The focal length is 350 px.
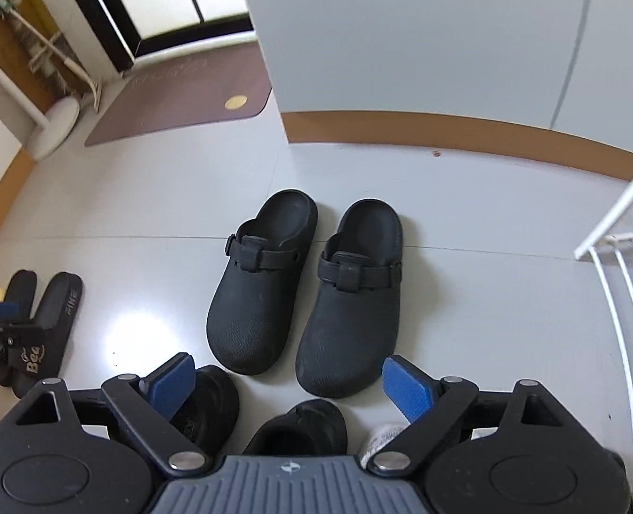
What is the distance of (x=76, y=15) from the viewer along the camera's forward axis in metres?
0.757

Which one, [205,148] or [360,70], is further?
[205,148]

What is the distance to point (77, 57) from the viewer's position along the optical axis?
910 millimetres

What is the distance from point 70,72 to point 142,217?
0.877m

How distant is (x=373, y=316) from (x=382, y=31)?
39.3 cm

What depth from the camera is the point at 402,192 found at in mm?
574

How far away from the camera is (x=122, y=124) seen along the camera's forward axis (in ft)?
2.768

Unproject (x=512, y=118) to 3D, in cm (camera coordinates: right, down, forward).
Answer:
(33.9, -24.1, 49.6)

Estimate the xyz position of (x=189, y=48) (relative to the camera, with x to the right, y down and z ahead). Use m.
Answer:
(-0.409, -0.706, 0.956)

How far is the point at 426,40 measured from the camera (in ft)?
1.350

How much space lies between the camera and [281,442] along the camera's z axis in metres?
0.333

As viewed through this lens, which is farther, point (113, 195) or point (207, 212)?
point (113, 195)

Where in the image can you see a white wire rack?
[624,264]

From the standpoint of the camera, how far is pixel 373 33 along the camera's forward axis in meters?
0.419

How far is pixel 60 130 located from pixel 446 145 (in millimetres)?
1170

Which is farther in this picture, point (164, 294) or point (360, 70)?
point (164, 294)

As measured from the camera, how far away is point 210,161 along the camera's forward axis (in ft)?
2.243

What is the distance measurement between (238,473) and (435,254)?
0.500 m
